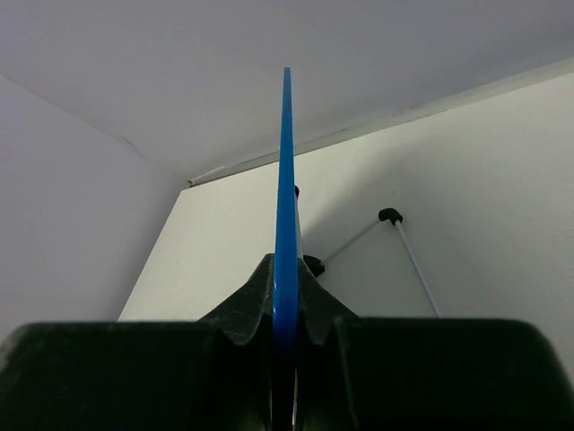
1. Estimate depth: the point at (204, 268). I need it in centimeters.
59 centimetres
2. Which of the point at (534, 141) or the point at (369, 211) is the shorter distance from the camera?
the point at (534, 141)
3. Which would the camera see as farther away: the point at (140, 150) or the point at (423, 56)?
the point at (140, 150)
4. Would you say the point at (70, 365) is behind the point at (366, 252), depth-wise, from the camera's view? (Y/N)
N
5. What's the as-the-crow-flies distance from the point at (369, 211) to the point at (204, 268) (centimeters)?
33 centimetres
6. dist the point at (423, 56) to the point at (140, 150) (centimeters)?
72 centimetres
7. What distance separates the point at (534, 141) from the point at (70, 365) (centimeters)?
33 centimetres
